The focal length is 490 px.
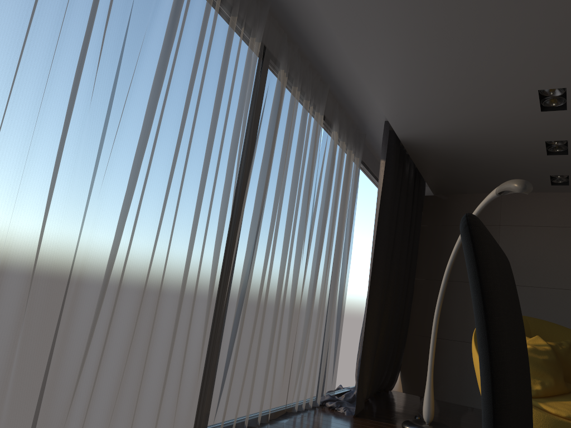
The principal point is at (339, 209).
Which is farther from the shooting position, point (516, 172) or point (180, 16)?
point (516, 172)

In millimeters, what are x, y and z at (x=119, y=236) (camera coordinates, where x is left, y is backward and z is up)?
(919, -2044, -114)

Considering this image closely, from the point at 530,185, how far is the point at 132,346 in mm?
2347

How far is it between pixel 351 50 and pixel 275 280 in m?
1.66

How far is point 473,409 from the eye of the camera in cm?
533

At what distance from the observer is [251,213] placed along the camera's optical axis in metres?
3.13

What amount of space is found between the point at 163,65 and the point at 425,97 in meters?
2.12

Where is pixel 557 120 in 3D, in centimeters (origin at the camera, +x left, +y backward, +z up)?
(-171, -386, 70)

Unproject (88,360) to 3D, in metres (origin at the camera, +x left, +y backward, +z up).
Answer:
(1.03, -2.01, -0.62)

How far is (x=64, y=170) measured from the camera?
1.86 metres

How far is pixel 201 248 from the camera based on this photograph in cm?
264

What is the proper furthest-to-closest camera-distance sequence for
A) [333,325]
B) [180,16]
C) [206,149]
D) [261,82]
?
[333,325], [261,82], [206,149], [180,16]

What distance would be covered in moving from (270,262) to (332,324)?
4.69 ft

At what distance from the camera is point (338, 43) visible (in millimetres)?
3514

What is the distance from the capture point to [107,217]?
2053 millimetres

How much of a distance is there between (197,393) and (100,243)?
1.11 meters

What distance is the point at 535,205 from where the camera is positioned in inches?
225

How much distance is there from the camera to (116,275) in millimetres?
2107

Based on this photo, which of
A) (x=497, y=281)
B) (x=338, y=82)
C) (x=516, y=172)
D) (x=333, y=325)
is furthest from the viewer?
(x=516, y=172)

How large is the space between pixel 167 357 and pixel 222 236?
70 cm

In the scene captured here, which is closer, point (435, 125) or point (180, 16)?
point (180, 16)

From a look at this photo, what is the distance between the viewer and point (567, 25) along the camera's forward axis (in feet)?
8.88

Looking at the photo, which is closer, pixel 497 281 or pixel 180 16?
pixel 497 281
